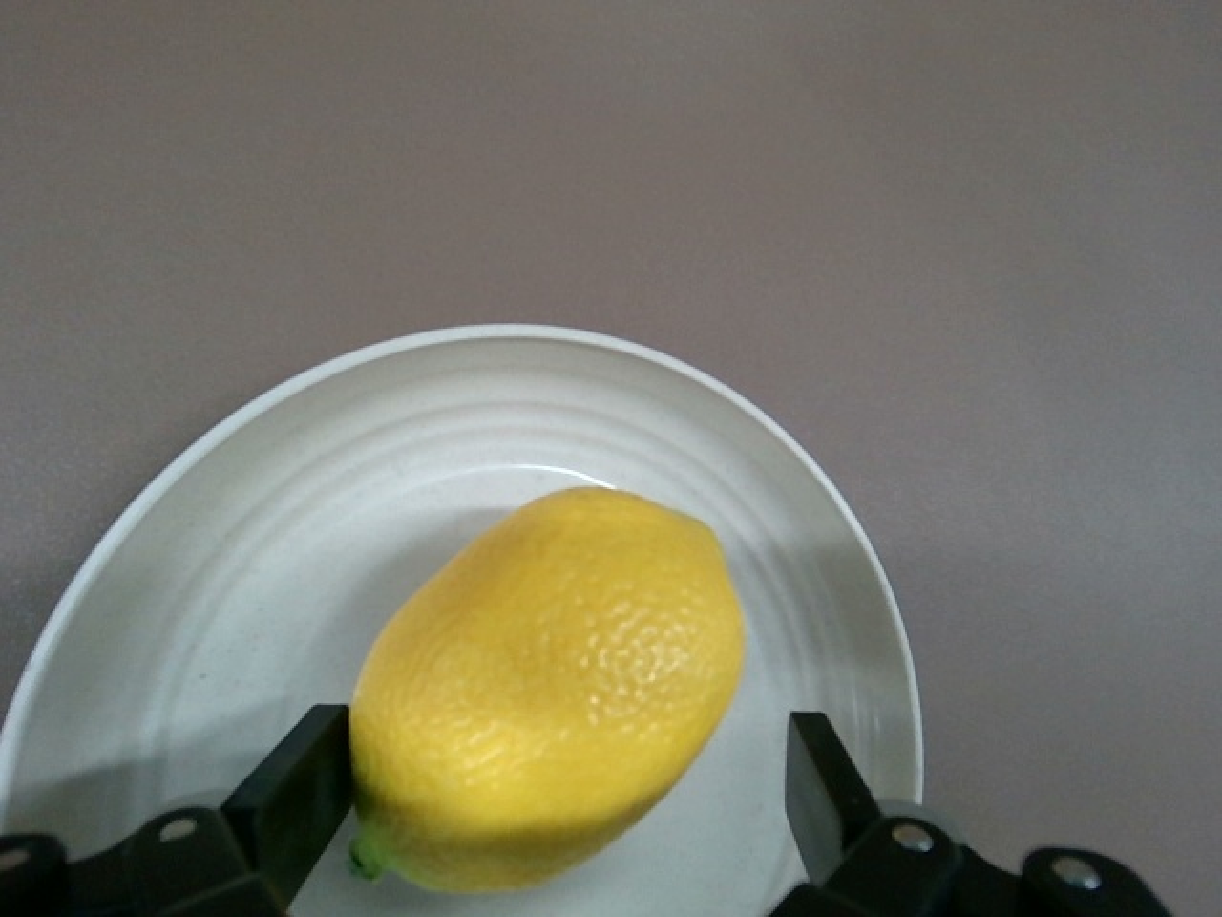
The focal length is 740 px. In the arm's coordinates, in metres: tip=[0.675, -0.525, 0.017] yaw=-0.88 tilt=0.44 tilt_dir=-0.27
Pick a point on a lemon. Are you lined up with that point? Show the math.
Lemon: at (554, 688)
Spot straight below the gripper: (570, 746)
Offset right in the image: about -0.017 m
Offset up in the image: about 0.019 m
Image right, in the arm's axes = (cos(yaw), sin(yaw)) = (cos(-0.88), sin(-0.88)) = (0.637, -0.771)
Image up, in the arm's axes = (-sin(yaw), cos(yaw)) = (0.771, 0.637)
Move = offset right * image right + offset up * image up = -0.017 * (0.637, -0.771) + 0.019 * (0.771, 0.637) = (0.004, 0.025) m
Goal = tip + move = (0.675, -0.525) + (0.004, 0.025) = (0.679, -0.500) m
Distance to move = sqrt(0.004^2 + 0.025^2) = 0.025 m
Lined up (within 0.02 m)? 0.025 >= 0.02, so no
